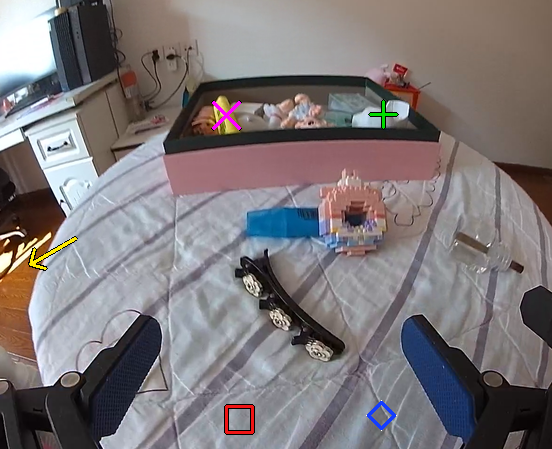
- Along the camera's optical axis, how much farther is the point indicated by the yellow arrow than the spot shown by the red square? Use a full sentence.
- Measured from the camera, the point indicated by the yellow arrow sits behind the spot shown by the red square by 40.7in.
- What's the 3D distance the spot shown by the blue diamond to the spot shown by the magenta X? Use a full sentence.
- The spot shown by the blue diamond and the spot shown by the magenta X are 11.9in apart.
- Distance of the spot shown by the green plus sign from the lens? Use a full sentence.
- The estimated depth of the spot shown by the green plus sign from the camera is 10.1in.
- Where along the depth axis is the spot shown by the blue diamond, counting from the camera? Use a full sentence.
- The spot shown by the blue diamond is at a depth of 4.7in.
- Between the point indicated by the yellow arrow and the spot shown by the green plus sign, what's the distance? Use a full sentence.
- Going straight from the point indicated by the yellow arrow to the spot shown by the green plus sign covers 68.5in.
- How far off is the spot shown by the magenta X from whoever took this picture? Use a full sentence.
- The z-distance from the camera to the spot shown by the magenta X is 11.7in.
